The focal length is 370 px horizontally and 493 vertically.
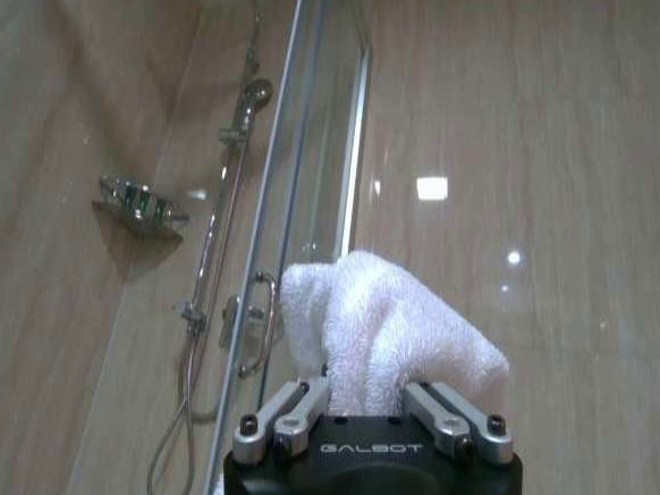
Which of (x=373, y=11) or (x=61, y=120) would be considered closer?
(x=61, y=120)

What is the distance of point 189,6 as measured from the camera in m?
1.762

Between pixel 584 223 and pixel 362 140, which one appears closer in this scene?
pixel 584 223

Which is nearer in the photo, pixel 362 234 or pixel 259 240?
pixel 259 240

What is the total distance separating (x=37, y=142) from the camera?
112.5 cm

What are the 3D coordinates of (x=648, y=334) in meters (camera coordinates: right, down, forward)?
(0.811, 0.166, 0.902)

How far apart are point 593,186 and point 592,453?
562 millimetres

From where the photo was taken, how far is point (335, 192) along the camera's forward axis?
1169mm

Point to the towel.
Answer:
(388, 327)

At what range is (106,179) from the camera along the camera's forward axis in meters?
1.329

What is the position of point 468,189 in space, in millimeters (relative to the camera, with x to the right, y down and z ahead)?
(443, -141, 1162)

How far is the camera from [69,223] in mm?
1217

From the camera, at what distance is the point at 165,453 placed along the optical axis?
1148 mm

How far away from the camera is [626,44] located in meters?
1.158

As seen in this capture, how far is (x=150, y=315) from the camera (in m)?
1.342

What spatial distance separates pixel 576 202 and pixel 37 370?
166.3cm

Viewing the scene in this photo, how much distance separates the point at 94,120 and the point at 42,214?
306 millimetres

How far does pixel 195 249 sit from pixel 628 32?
1588 mm
